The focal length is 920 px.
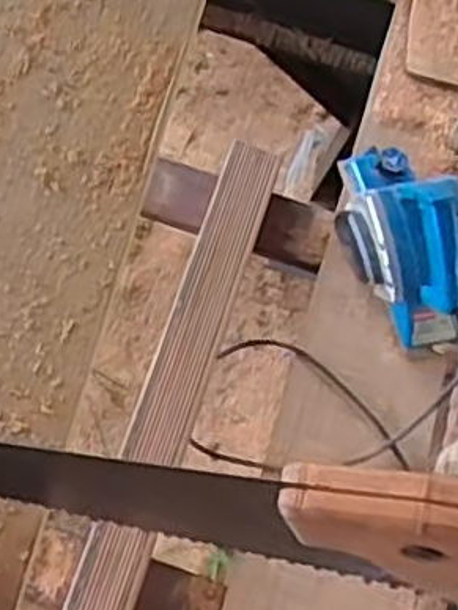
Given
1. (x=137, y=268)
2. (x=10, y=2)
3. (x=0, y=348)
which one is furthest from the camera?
(x=137, y=268)

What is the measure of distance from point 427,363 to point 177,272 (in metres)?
1.066

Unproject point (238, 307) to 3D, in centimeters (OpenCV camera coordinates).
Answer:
(2.0, 0.3, 215.0)

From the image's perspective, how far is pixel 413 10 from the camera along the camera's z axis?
1.368 meters

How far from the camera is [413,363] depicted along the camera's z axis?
1.178 m

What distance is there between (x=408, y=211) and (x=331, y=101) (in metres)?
0.565

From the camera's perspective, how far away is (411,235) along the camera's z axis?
1.162 metres

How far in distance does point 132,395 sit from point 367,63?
2.886 feet

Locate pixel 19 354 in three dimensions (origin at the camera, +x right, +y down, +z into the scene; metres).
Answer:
(-0.112, 0.027, 0.487)

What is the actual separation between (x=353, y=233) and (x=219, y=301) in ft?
0.631

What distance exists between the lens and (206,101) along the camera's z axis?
2.300m

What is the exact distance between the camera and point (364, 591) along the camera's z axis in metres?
1.081

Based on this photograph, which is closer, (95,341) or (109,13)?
(95,341)

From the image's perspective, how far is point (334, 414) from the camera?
115.4 cm

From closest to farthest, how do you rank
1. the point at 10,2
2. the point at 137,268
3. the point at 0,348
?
the point at 0,348 < the point at 10,2 < the point at 137,268

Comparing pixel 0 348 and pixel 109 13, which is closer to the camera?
pixel 0 348

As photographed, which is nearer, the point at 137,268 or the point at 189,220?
the point at 189,220

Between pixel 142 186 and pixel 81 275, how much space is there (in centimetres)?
7.0

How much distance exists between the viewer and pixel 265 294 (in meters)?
2.161

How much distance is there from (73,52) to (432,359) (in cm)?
74.1

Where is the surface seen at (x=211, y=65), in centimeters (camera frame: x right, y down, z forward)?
(-4.4, -63.3, 238.4)

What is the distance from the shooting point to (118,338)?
2.054 meters

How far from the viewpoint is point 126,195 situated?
535 mm
